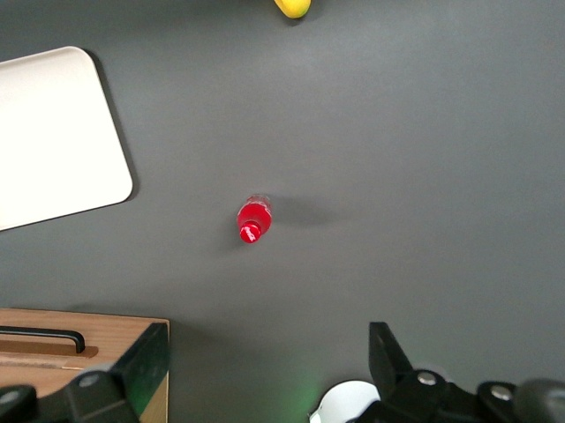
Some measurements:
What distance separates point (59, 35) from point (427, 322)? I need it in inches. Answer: 33.1 inches
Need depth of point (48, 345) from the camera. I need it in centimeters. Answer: 58.7 centimeters
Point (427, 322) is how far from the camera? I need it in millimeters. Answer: 674 millimeters
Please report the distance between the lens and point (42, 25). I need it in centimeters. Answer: 55.4 centimeters
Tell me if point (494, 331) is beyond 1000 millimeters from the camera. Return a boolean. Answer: false
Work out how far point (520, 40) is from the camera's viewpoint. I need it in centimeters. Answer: 57.0 centimeters
